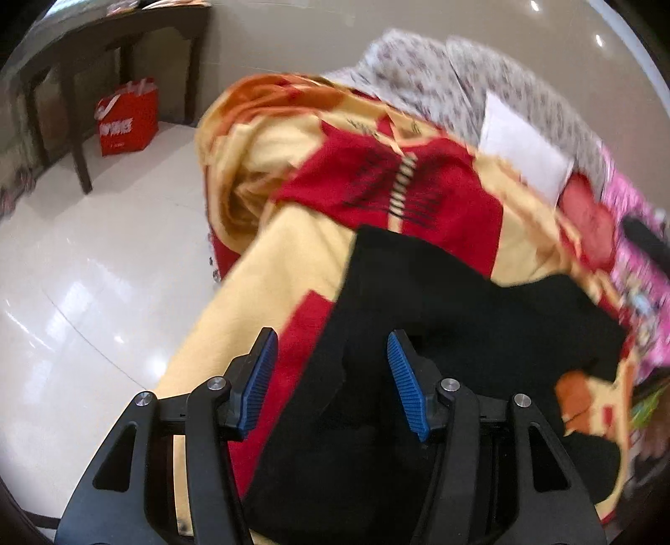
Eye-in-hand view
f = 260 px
> In this picture, how far from the camera is the spot at (247, 360)?
A) 9.2 cm
B) 37.1 cm
C) 74.5 cm
D) 18.5 cm
A
> please estimate depth for the spot at (493, 268)
A) 16.1 cm
B) 38.1 cm
C) 24.8 cm
D) 58.6 cm
C
> Estimate how far from the lens the spot at (117, 345) is.
A) 14.7 cm
B) 34.2 cm
C) 22.4 cm
D) 52.2 cm
D
> In three-dimensional space, how far apart are the spot at (247, 360) and the spot at (193, 226)?
A) 88.6 cm
B) 177.3 cm
C) 44.3 cm
A
> How far back from the lens is the spot at (193, 266)?
A) 73.4 cm
B) 51.8 cm
A
> Camera distance of the spot at (133, 168)?
A) 89.5 cm
B) 145.8 cm
A
> how far away is the spot at (204, 274) from the camera in this shot
A) 73.1 cm
B) 118.4 cm
A
> How far away from the viewer does the spot at (193, 226) sit?
A) 82.0 cm
B) 9.0 cm
C) 18.8 cm
D) 39.2 cm
A
